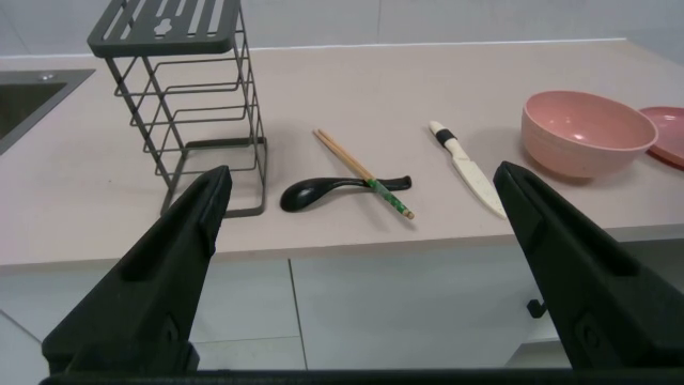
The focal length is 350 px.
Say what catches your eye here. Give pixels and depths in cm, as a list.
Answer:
- steel sink [31,92]: 68.5 cm

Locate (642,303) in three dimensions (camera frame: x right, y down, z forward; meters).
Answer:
(0.062, 0.022, 0.072)

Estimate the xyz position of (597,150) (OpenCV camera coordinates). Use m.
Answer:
(0.282, -0.050, 0.382)

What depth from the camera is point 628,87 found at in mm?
670

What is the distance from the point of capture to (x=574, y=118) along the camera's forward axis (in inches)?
19.49

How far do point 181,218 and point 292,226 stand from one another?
29.7 cm

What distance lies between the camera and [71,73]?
72.9 centimetres

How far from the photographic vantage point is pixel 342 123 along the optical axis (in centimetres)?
56.5

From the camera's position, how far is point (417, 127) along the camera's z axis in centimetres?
55.5

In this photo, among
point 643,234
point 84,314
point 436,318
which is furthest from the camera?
point 436,318

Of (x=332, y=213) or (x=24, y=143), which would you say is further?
(x=24, y=143)

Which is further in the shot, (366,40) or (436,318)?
(366,40)

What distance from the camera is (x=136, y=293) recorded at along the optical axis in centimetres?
7.4

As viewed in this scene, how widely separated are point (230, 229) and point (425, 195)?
23.5 cm

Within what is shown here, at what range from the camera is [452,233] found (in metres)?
0.384

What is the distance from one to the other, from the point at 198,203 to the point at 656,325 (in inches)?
4.46

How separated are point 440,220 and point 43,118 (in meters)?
0.667

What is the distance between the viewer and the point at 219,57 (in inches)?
30.88
